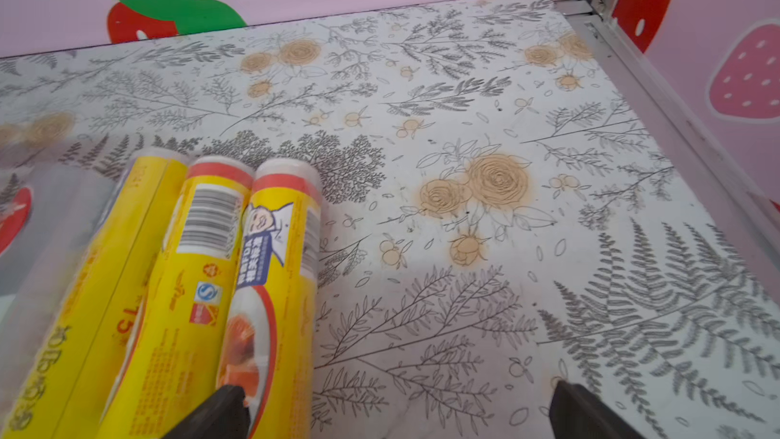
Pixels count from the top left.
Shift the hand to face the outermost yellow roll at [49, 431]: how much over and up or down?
0.134 m left, then 0.034 m down
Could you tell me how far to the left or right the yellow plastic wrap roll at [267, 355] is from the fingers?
0.054 m left
